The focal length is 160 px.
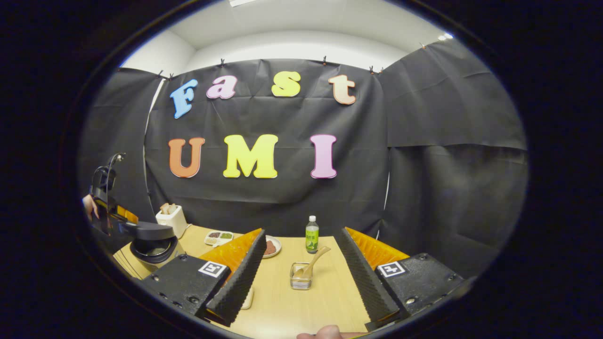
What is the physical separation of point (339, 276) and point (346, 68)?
1525mm

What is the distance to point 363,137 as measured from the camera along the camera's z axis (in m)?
0.950

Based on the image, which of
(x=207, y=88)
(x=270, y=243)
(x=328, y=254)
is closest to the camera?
(x=328, y=254)

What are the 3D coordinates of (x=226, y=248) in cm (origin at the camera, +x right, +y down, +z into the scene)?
(-6.1, 7.0, 9.6)

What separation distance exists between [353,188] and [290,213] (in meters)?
0.454

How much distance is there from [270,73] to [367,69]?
847mm

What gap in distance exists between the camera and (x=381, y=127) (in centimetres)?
93.4

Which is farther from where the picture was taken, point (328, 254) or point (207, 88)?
point (207, 88)

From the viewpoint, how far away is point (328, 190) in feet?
3.142

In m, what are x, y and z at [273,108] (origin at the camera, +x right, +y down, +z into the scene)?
(-0.190, -0.478, 0.898)

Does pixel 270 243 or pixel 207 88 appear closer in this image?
pixel 270 243

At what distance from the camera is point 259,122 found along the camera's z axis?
90.1 cm

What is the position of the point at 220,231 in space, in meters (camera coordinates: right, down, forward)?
(-0.487, 0.400, 0.733)

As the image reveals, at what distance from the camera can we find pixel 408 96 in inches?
26.48

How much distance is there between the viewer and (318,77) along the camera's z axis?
914mm

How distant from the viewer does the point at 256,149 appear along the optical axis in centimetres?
91.8

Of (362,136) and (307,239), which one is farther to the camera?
(362,136)

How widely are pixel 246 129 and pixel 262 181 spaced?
1.293 feet

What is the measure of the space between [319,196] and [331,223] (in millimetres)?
241

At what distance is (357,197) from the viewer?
0.957 metres

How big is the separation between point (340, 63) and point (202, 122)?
121.6 centimetres

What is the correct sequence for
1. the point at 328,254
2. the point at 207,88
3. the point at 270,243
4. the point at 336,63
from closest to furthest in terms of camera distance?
the point at 328,254
the point at 270,243
the point at 207,88
the point at 336,63

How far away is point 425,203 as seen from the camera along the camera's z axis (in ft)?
1.972
